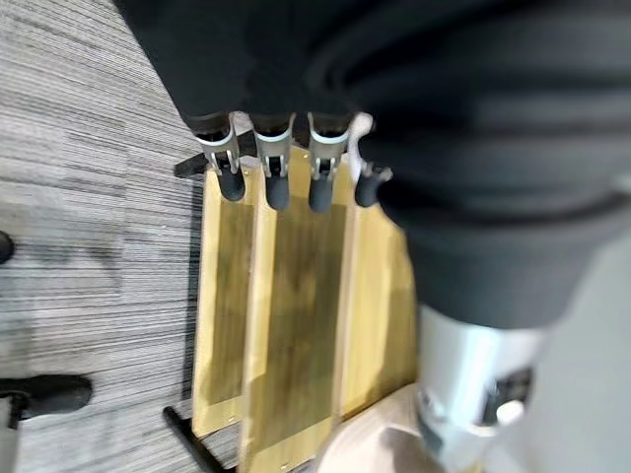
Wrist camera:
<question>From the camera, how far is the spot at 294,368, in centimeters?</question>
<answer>approx. 47.8 centimeters</answer>
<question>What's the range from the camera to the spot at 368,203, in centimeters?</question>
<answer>approx. 13.6 centimeters</answer>
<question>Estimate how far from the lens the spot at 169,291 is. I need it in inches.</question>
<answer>approx. 24.2 inches</answer>
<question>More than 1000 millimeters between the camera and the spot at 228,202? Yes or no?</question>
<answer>no</answer>
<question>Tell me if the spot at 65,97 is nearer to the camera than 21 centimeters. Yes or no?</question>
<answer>no</answer>
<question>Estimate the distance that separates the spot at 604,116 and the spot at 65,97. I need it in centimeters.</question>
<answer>approx. 67.8 centimeters</answer>
